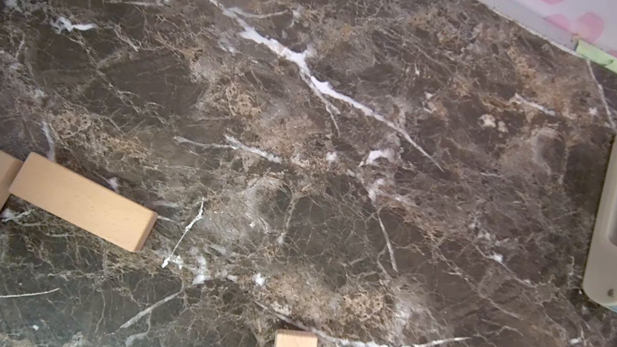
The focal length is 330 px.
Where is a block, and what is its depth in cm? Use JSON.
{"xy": [49, 186], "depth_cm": 22.1}
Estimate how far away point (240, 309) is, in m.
0.244
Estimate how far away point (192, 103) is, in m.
0.256
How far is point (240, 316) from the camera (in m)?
0.243
